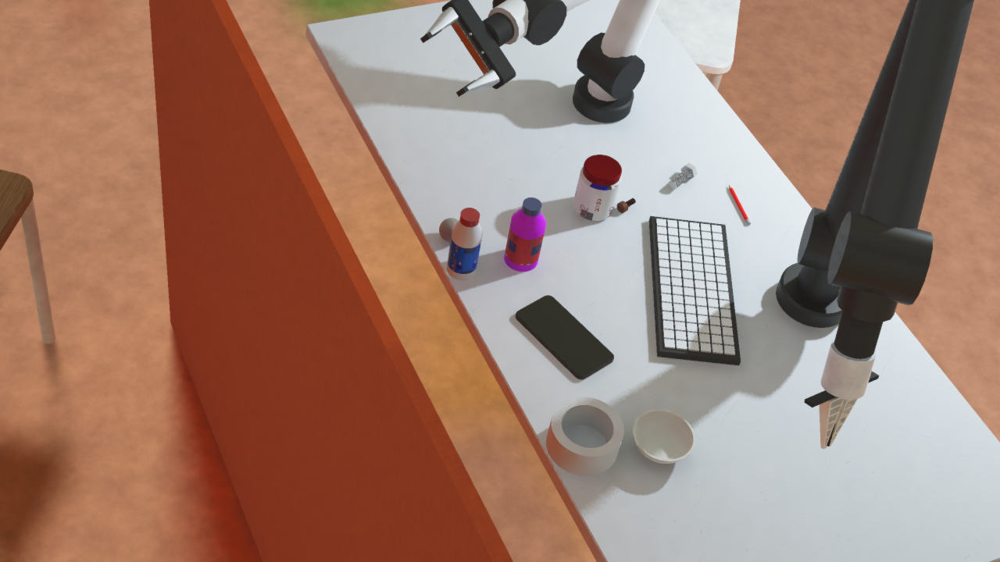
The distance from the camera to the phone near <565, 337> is 2.15 m.
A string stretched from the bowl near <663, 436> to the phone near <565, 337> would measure 0.22 m.
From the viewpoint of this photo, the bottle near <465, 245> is 2.16 m away.
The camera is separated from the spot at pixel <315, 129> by 3.55 m.
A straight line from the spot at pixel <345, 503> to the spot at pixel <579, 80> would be 0.96 m long.
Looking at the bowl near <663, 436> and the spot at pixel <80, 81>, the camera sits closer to the bowl near <663, 436>.
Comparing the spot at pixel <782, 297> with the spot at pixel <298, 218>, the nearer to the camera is the spot at pixel <298, 218>.
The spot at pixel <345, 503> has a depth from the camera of 1.96 m.
